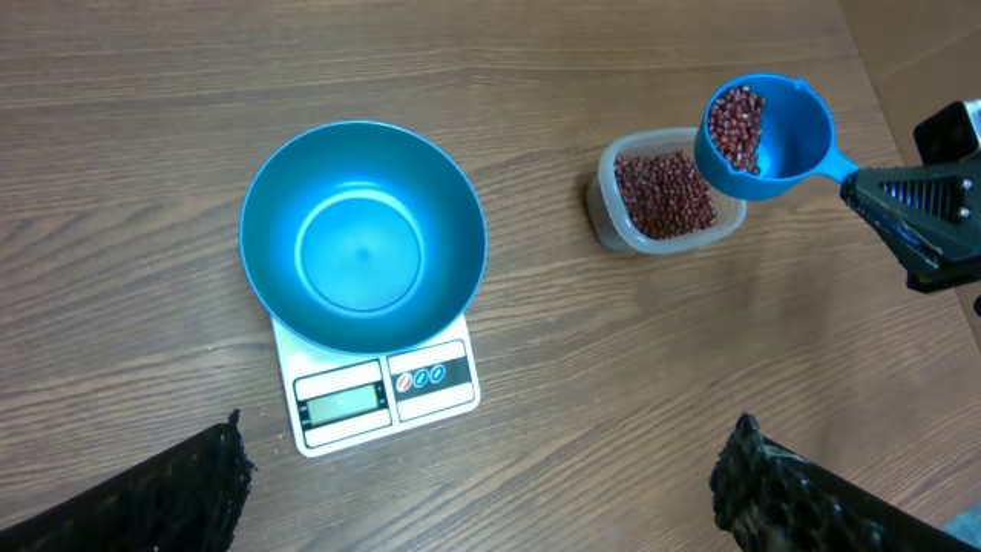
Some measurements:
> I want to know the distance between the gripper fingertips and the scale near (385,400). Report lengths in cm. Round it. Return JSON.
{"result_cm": 33}
